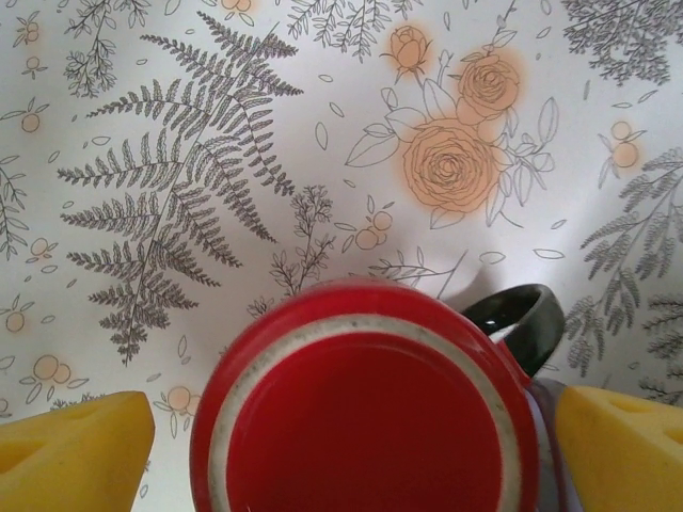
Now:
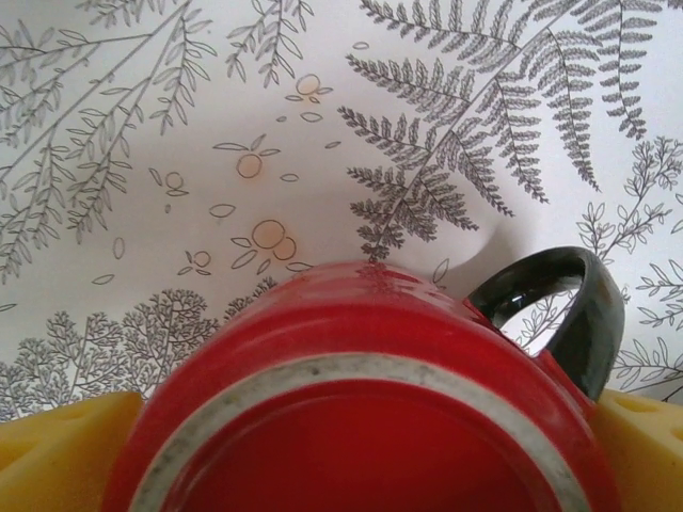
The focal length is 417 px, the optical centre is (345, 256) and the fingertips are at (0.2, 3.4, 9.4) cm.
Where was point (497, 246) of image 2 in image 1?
[217, 312]
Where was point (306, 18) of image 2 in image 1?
[22, 199]
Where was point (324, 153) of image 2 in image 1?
[68, 291]
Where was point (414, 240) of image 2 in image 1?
[154, 331]
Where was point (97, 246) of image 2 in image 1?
out of view
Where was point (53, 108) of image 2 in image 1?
out of view
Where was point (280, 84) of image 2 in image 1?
[18, 254]
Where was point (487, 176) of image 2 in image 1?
[191, 263]
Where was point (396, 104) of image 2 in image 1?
[107, 236]
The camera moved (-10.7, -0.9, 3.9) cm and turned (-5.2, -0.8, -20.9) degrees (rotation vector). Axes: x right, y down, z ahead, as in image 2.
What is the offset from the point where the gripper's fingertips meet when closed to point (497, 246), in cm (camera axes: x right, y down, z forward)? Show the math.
Same point in image 1: (217, 312)
Lens distortion: small
With the camera's turn undone = (217, 312) rotated by (5.2, 0.8, 20.9) degrees = (219, 227)
Parallax in x = 219 - 497 = -278 px
Pixels from centre = 219 - 345 = -126 px
Depth = (focal length · move right - pixels from centre · move ahead) / parallax = (417 · (-10.7) - (-126) · 3.9) / (-278) = (-4461.9 - (-491.4)) / (-278) = -3970.5 / (-278) = 14.3 cm
Right of the camera = (x - centre x) · depth / focal length = (497 - 345) · 14.3 / 417 = 5.2 cm
Down from the camera = (y - centre y) · depth / focal length = (246 - 256) · 14.3 / 417 = -0.3 cm
Offset = (right, down, depth) - fingertips = (5.2, -0.3, 14.3) - (0.2, 3.4, 9.4) = (5.0, -3.7, 4.9) cm
Would closing now pinch that exact spot? no
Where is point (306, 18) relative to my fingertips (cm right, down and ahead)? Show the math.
Same point in image 1: (22, 199)
Lens distortion: small
With the camera's turn undone = (22, 199) rotated by (5.2, 0.8, 20.9) degrees = (71, 48)
Parallax in x = 71 - 306 = -235 px
Pixels from centre = 71 - 345 = -274 px
Depth = (focal length · move right - pixels from centre · move ahead) / parallax = (417 · (-10.7) - (-274) · 3.9) / (-235) = (-4461.9 - (-1068.6)) / (-235) = -3393.3 / (-235) = 14.4 cm
Right of the camera = (x - centre x) · depth / focal length = (306 - 345) · 14.4 / 417 = -1.3 cm
Down from the camera = (y - centre y) · depth / focal length = (18 - 256) · 14.4 / 417 = -8.2 cm
Offset = (right, down, depth) - fingertips = (-1.3, -8.2, 14.4) - (0.2, 3.4, 9.4) = (-1.5, -11.6, 5.0) cm
Would closing now pinch that exact spot? no
